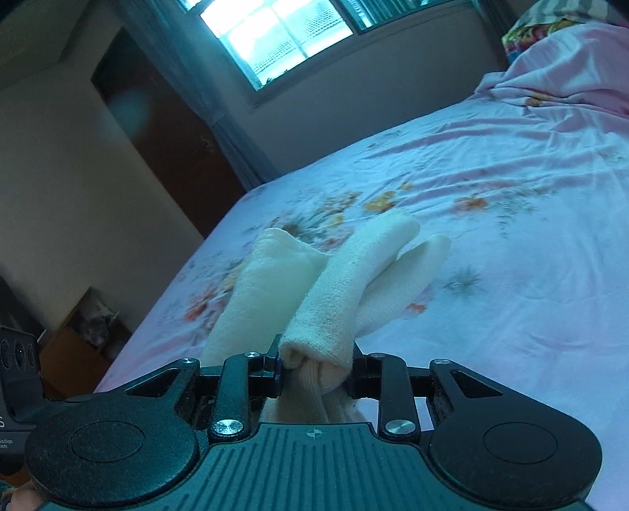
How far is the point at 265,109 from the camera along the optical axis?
1.734 metres

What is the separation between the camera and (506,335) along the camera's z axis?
216 millimetres

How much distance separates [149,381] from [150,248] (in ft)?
8.813

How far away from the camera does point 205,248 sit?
1036mm

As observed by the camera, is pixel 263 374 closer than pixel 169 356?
Yes

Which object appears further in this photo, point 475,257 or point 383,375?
point 475,257

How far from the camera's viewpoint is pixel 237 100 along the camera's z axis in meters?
1.741

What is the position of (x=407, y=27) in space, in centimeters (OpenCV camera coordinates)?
(52.0, -136.4, 115.3)

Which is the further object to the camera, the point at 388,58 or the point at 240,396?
the point at 388,58

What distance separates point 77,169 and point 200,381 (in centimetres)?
274.5

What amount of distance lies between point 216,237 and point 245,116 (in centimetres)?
120.0

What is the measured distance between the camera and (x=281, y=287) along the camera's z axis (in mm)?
153

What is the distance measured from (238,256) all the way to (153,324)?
329 mm

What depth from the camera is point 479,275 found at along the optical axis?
0.928ft

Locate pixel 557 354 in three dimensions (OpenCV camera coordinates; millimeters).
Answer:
(199, 68, 171)

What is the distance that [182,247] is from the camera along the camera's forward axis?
102.86 inches

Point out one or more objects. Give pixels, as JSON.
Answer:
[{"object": "window", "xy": [283, 32]}]

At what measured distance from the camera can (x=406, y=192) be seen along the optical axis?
1.702 feet
